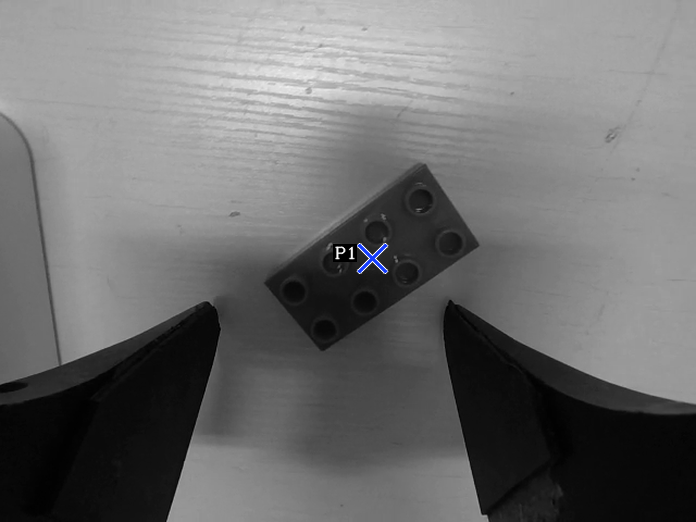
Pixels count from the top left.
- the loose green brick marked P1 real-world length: 6.3 cm
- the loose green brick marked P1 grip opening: 3.1 cm
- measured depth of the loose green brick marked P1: 13.5 cm
